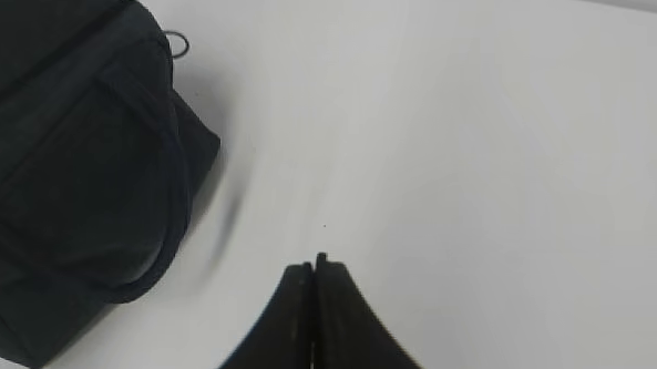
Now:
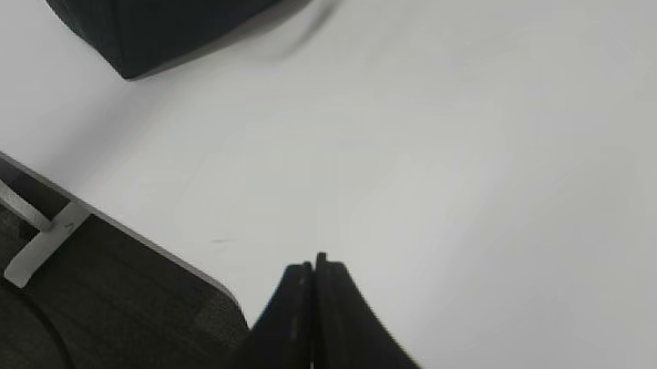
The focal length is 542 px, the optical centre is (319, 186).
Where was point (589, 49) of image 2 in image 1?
[506, 193]
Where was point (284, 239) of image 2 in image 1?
out of view
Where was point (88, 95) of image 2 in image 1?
out of view
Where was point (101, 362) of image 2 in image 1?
out of view
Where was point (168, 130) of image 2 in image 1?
out of view
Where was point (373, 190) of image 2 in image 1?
out of view
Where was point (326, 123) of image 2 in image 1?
hidden
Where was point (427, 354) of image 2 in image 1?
out of view
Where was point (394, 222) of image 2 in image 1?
out of view
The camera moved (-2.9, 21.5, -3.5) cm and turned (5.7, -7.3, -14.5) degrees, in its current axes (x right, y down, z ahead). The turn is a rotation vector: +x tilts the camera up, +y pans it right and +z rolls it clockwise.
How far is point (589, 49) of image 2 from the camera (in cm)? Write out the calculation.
Same point in image 1: (506, 193)
Lens distortion: small
With the camera's turn undone = (506, 193) rotated by (-5.7, 7.3, 14.5) degrees = (574, 307)
Disparity in y = 307 - 49 = 258 px
Pixels from centre = 307 - 186 = 121 px
Depth = (focal length · move down - pixels from centre · move ahead) / disparity = (542 · 21.5 - 121 · (-3.5)) / 258 = (11653 - (-423.5)) / 258 = 12076.5 / 258 = 46.8 cm
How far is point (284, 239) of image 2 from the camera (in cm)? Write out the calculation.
Same point in image 1: out of view, so can't triangulate
Estimated depth ≈ 37.0 cm
